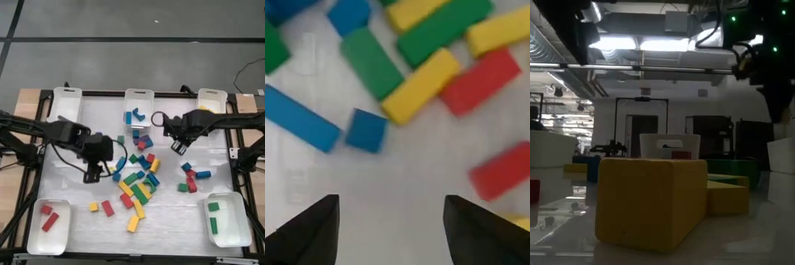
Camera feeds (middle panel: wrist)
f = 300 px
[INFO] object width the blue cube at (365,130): 2.9cm.
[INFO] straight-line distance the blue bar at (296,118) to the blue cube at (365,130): 6.0cm.
